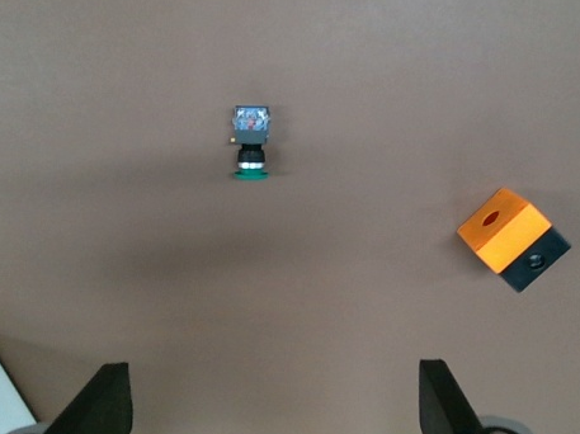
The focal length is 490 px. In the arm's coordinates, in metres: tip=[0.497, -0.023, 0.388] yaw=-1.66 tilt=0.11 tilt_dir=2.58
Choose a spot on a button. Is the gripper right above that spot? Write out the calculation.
Button: at (251, 145)
Going straight down, the gripper lands at: (312, 168)
Error right in the picture ≈ -0.063 m
Error up in the picture ≈ 0.030 m
Picture right, in the arm's axes = (cos(yaw), sin(yaw)) = (cos(-1.66), sin(-1.66)) = (-0.089, -0.996)
Picture up, in the arm's axes = (-sin(yaw), cos(yaw)) = (0.996, -0.089)
Move = error right × picture right + error up × picture up = -0.063 × (-0.089, -0.996) + 0.030 × (0.996, -0.089) = (0.035, 0.060) m
Goal = tip + move = (0.497, -0.023) + (0.035, 0.060) = (0.532, 0.037) m
Distance to move = √(0.035² + 0.060²) = 0.069 m
Lined up (within 0.02 m)? 0.069 ≥ 0.02, so no
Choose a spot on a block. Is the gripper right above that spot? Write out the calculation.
Block: at (512, 237)
Going straight down, the gripper lands at: (312, 168)
Error right in the picture ≈ 0.200 m
Error up in the picture ≈ -0.057 m
Picture right, in the arm's axes = (cos(yaw), sin(yaw)) = (cos(-1.66), sin(-1.66)) = (-0.089, -0.996)
Picture up, in the arm's axes = (-sin(yaw), cos(yaw)) = (0.996, -0.089)
Move = error right × picture right + error up × picture up = 0.200 × (-0.089, -0.996) + (-0.057) × (0.996, -0.089) = (-0.075, -0.194) m
Goal = tip + move = (0.497, -0.023) + (-0.075, -0.194) = (0.422, -0.217) m
Distance to move = √((-0.075)² + (-0.194)²) = 0.208 m
Lined up (within 0.02 m)? 0.208 ≥ 0.02, so no
